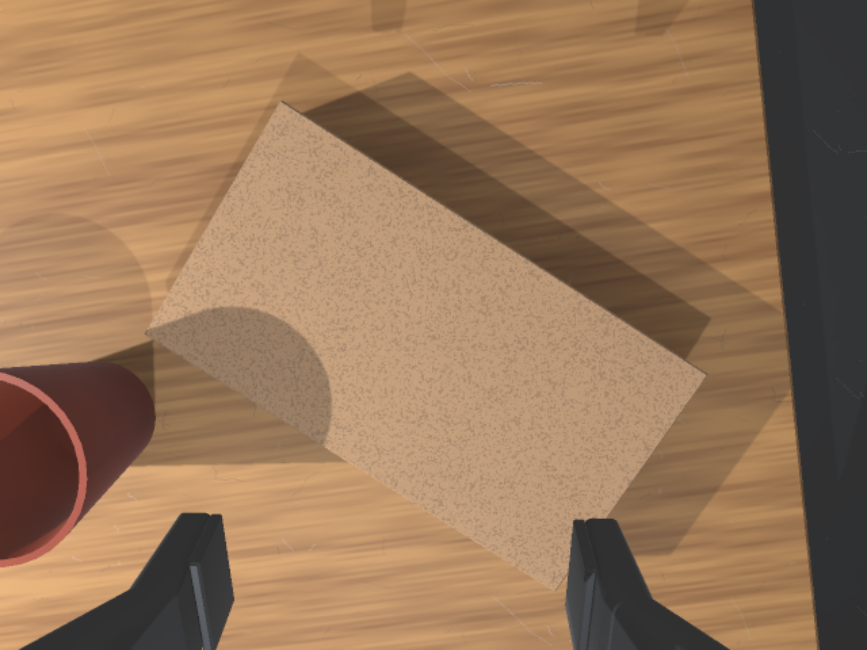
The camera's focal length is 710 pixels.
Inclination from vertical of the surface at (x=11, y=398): 8 deg
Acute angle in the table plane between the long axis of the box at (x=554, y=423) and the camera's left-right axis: 32 deg
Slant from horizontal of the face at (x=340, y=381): 0 deg
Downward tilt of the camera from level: 83 deg
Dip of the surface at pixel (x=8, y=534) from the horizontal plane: 82 deg
